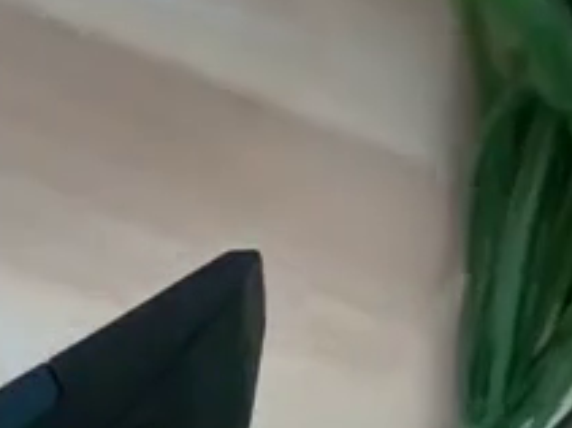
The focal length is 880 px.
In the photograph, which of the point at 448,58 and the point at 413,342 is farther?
the point at 413,342

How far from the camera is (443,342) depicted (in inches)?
6.11

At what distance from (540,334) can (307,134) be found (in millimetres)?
48

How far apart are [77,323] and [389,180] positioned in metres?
0.058

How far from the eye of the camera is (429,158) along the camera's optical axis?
0.136m

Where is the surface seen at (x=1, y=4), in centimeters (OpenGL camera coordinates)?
(-3.8, 2.9, -12.8)

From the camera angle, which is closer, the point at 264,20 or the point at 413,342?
the point at 264,20

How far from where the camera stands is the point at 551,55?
3.79 inches

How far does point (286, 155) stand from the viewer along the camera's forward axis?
138 millimetres

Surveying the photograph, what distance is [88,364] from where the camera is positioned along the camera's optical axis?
80 mm

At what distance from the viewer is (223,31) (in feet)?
0.419

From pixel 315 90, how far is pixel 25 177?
46 millimetres

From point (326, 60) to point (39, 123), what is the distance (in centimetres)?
4.3

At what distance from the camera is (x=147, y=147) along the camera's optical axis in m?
0.139

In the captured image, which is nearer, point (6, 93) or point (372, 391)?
point (6, 93)

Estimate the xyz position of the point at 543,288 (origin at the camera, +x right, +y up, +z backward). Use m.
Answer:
(0.039, -0.011, -0.133)

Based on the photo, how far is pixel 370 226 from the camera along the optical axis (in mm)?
143

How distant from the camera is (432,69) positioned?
0.419 ft

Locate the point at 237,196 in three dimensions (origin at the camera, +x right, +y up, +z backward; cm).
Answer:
(-0.7, 0.3, -14.2)

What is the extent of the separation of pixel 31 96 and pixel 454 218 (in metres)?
0.066

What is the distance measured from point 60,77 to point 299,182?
0.123ft
